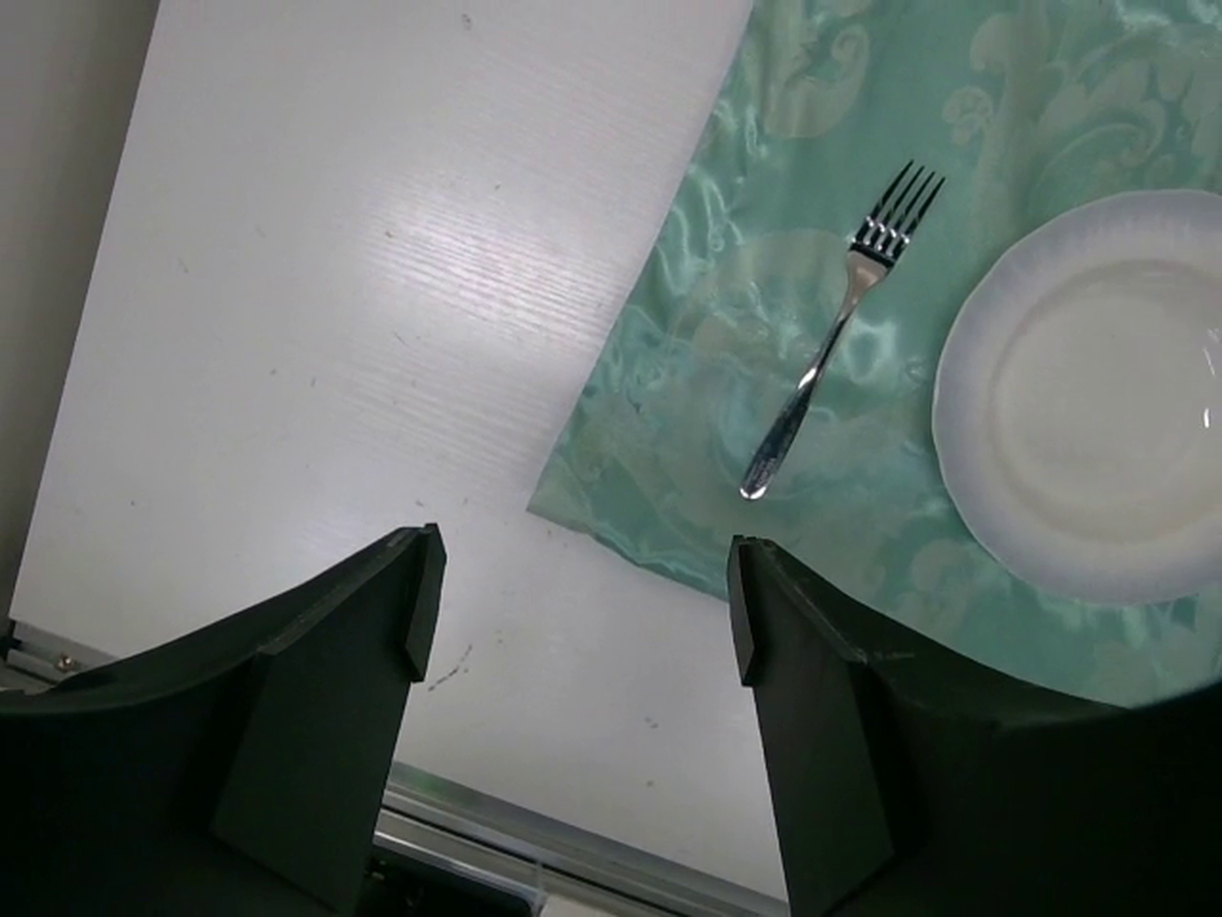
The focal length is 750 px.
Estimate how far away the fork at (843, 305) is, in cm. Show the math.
Actual size ≈ 18.9 cm
Edge pixels: (741, 482), (923, 168)
Size in pixels = sqrt((923 - 741)^2 + (482 - 168)^2) = 363 px
Distance = focal length * actual size / size in pixels = 750 * 18.9 / 363 = 39.0 cm
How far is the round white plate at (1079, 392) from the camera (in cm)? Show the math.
Actual size ≈ 19.5 cm
Edge pixels: (1077, 209), (1077, 597)
Size in pixels = 597 - 209 = 388 px
Distance = focal length * actual size / size in pixels = 750 * 19.5 / 388 = 37.7 cm
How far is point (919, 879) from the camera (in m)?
0.069
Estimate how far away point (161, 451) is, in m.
0.430
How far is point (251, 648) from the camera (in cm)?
8.7
